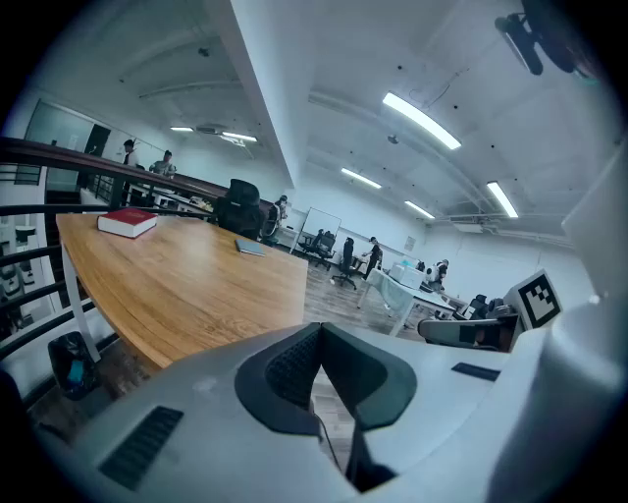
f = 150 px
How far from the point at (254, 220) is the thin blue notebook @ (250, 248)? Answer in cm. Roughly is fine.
Taking depth into account, the thin blue notebook @ (250, 248) and the point at (254, 220) are 51 centimetres apart.
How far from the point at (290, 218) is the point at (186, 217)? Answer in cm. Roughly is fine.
Taking depth into account, the point at (186, 217) and the point at (290, 218) are 415 centimetres apart.
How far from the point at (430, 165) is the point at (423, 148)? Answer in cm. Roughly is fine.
Taking depth into account, the point at (423, 148) and the point at (430, 165) are 62 centimetres apart.
